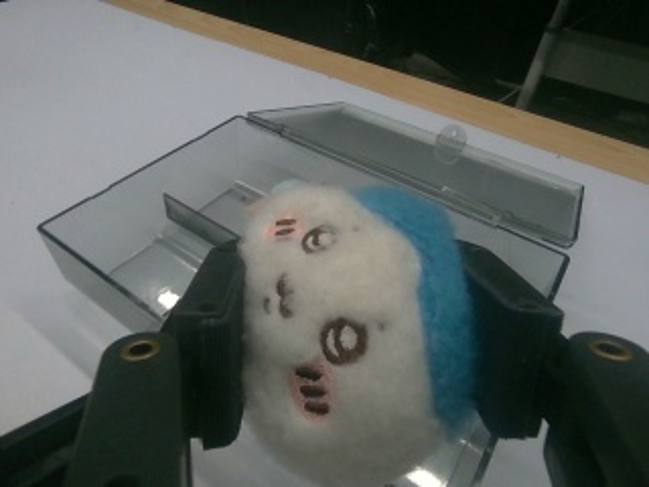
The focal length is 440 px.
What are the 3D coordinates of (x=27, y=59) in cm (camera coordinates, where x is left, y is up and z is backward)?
(27.2, 16.8, -38.4)

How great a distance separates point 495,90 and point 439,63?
263 millimetres

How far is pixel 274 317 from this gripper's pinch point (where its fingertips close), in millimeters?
43

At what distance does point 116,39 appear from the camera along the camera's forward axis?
17.02 inches

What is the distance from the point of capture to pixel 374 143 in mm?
319

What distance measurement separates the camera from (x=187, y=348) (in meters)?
0.062

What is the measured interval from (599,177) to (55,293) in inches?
13.46

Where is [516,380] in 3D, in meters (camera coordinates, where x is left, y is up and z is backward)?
(-0.029, -0.021, -0.069)

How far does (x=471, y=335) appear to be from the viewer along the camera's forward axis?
75mm

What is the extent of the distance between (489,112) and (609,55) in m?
1.336

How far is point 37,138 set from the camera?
294mm

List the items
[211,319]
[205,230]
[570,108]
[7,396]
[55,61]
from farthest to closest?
1. [570,108]
2. [55,61]
3. [205,230]
4. [7,396]
5. [211,319]

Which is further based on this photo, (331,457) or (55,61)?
(55,61)

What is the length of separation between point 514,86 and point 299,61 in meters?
1.513

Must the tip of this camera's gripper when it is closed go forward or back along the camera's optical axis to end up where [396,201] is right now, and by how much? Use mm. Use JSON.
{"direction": "back", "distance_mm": 32}

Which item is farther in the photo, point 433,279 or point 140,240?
point 140,240

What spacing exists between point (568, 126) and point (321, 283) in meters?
0.403

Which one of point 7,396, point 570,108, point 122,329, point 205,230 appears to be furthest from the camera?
point 570,108

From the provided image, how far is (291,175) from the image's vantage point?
0.818 feet

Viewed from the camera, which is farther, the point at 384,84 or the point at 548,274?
the point at 384,84

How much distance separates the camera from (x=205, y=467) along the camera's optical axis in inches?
6.07

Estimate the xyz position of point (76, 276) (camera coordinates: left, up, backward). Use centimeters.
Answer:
(10.5, -1.4, -18.0)

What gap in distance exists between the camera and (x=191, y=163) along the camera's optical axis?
22.9 cm

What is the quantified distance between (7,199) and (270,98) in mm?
206

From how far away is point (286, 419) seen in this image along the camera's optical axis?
0.073 m

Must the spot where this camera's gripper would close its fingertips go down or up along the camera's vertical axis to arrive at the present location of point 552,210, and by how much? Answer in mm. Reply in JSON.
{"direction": "up", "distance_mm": 27}

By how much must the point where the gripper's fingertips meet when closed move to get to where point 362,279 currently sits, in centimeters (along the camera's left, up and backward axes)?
(-0.4, 0.1, 4.3)
